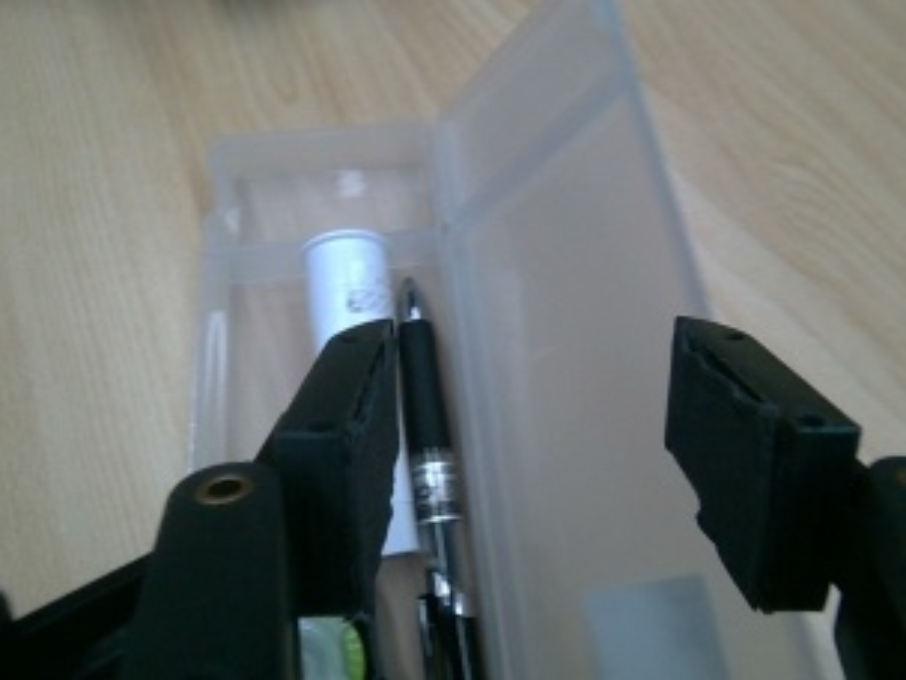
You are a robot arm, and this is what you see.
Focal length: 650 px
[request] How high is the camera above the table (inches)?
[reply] 7.2 in
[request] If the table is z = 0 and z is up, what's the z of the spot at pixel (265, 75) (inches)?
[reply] 0.0 in
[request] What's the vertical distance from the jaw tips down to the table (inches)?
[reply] 3.1 in
